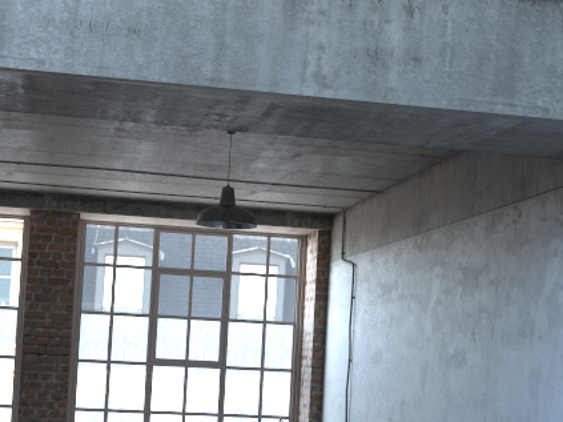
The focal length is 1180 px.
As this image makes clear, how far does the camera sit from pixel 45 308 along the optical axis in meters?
13.8

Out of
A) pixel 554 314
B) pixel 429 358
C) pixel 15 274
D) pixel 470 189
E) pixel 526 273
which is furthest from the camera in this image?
pixel 15 274

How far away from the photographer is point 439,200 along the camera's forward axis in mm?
10213

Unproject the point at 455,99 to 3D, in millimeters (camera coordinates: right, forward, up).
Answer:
(900, 6131, 573)

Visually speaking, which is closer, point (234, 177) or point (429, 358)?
point (429, 358)

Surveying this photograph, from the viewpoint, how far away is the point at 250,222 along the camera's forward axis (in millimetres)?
9340

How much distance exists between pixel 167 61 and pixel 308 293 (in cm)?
917

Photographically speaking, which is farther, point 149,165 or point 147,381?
point 147,381

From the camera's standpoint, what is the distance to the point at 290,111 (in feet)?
20.9

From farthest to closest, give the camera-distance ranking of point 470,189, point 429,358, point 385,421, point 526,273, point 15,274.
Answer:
point 15,274
point 385,421
point 429,358
point 470,189
point 526,273

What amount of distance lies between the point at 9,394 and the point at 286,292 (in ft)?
12.1

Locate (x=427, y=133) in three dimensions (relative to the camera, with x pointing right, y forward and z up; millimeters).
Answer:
(838, 6786, 438)

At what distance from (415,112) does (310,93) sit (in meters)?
0.62

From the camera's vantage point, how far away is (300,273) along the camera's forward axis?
15.1 metres

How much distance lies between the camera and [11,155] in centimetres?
1127

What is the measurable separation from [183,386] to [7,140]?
5.25 meters

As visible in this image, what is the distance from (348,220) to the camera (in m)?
13.6

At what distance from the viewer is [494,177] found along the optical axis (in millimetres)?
8915

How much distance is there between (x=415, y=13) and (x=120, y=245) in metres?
9.21

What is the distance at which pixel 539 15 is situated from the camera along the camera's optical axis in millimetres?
6266

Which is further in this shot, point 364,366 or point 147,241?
point 147,241

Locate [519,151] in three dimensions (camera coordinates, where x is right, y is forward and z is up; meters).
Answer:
(1.44, 7.16, 0.36)

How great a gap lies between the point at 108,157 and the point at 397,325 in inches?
124
